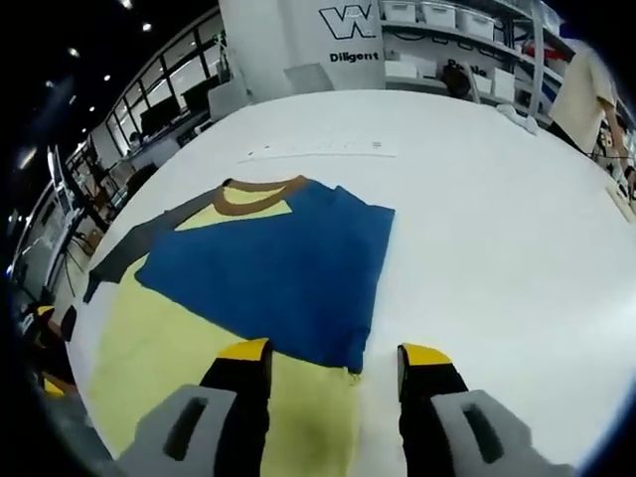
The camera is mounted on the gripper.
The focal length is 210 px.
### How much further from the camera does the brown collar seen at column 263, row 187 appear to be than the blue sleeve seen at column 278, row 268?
The brown collar seen at column 263, row 187 is 85 mm farther back.

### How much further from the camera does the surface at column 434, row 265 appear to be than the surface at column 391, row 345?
The surface at column 434, row 265 is 31 mm farther back.

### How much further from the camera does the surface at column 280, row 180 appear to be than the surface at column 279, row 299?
The surface at column 280, row 180 is 113 mm farther back.

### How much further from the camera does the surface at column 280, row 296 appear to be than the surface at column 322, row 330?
The surface at column 280, row 296 is 21 mm farther back.

